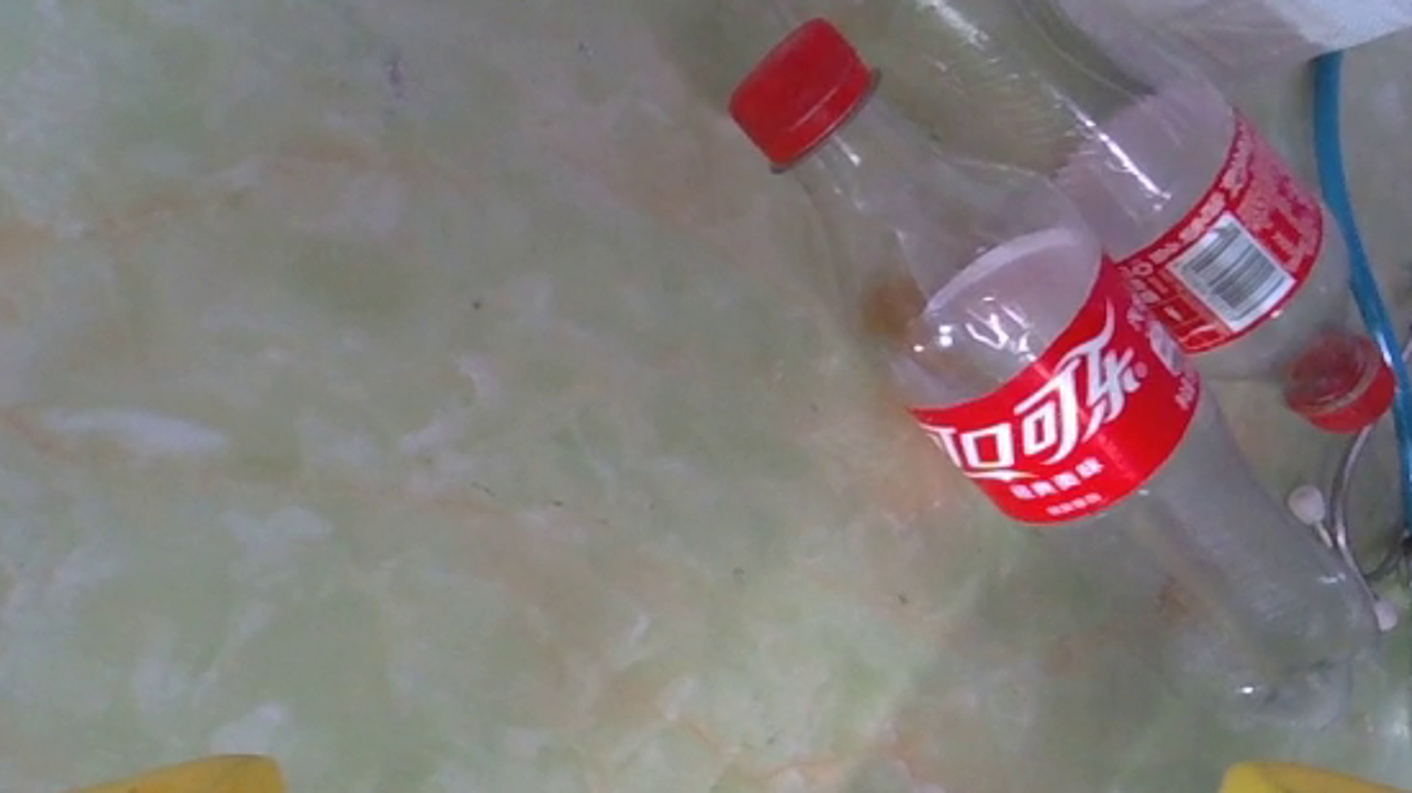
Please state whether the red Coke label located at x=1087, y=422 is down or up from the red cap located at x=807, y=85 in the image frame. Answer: down
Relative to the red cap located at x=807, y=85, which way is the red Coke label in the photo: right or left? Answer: right
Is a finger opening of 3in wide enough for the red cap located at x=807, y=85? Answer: yes
